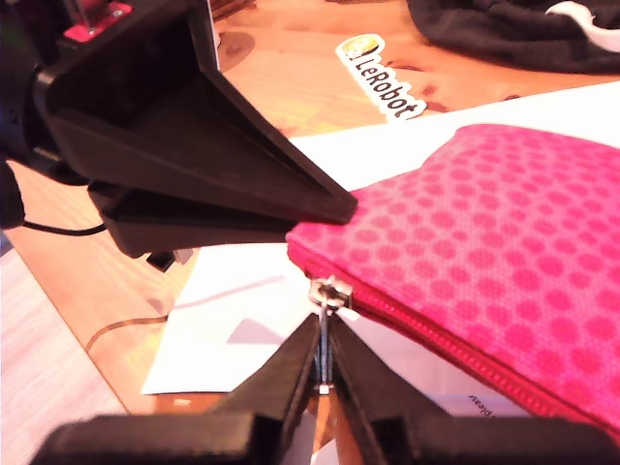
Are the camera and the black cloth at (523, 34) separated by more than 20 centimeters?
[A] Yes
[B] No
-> [A]
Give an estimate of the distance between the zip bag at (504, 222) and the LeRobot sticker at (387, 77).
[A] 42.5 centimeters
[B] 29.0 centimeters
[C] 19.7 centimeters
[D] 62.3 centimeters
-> [B]
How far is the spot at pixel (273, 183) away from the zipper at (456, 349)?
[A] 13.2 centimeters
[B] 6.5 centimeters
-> [B]
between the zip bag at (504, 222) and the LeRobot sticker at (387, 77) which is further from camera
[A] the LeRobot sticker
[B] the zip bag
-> [A]
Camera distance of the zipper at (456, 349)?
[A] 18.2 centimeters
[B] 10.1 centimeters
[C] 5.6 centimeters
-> [B]
